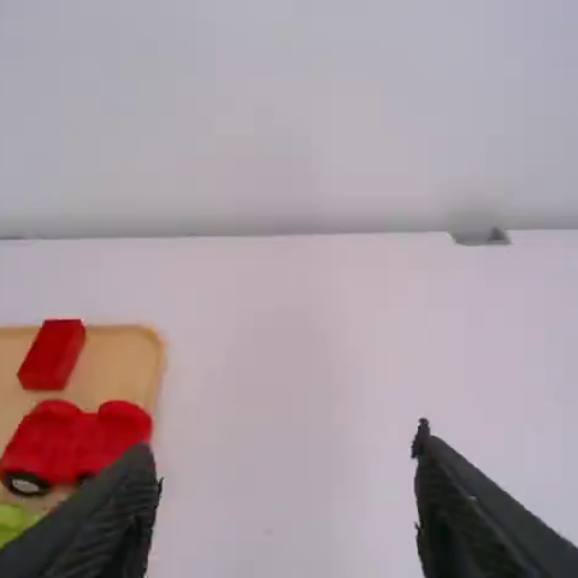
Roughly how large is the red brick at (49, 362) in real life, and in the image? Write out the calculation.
True size ≈ 6.6 cm
Endpoints: (37, 389), (69, 319)
Apparent size = √((69 − 37)² + (389 − 319)²) = 77 px
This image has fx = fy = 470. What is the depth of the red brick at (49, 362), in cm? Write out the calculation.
Distance = focal length × true size / apparent size = 470 × 6.6 / 77 = 40.3 cm
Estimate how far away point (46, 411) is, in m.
0.331
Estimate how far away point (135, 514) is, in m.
0.081
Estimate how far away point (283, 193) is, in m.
0.558
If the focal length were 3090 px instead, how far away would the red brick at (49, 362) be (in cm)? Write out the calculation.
Distance = focal length × true size / apparent size = 3090 × 6.6 / 77 = 264.9 cm
